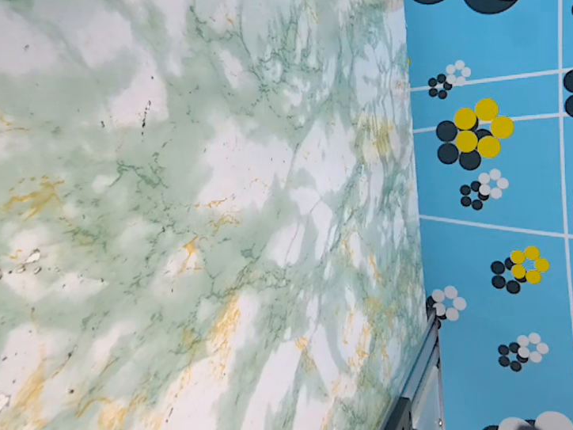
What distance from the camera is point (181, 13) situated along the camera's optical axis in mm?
238

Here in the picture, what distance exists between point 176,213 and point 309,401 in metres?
0.191

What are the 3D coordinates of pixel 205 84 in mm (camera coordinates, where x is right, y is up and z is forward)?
(-41, 62, 258)

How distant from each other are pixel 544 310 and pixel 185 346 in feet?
2.083

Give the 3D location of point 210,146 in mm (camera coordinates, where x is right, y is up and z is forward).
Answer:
(-38, 34, 263)

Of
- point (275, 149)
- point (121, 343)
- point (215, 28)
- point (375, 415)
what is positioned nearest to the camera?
point (121, 343)

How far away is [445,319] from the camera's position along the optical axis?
2.633 ft

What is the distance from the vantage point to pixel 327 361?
0.412m

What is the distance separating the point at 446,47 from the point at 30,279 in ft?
2.235

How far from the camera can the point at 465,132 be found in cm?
74.3

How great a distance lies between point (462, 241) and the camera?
77.2 cm

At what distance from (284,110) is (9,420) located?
9.25 inches

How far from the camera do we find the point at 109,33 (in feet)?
0.641

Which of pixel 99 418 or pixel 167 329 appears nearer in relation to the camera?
pixel 99 418

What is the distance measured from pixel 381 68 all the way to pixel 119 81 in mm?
421

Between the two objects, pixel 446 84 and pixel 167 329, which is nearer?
pixel 167 329

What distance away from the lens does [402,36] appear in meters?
0.670

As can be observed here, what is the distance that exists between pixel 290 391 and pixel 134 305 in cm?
16.4

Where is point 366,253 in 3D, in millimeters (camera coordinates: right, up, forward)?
(73, -29, 510)

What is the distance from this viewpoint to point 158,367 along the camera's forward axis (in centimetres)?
22.8

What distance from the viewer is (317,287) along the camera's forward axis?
39.3 cm

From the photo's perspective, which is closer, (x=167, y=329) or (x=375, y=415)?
(x=167, y=329)

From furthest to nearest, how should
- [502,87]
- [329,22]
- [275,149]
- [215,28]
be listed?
[502,87] → [329,22] → [275,149] → [215,28]
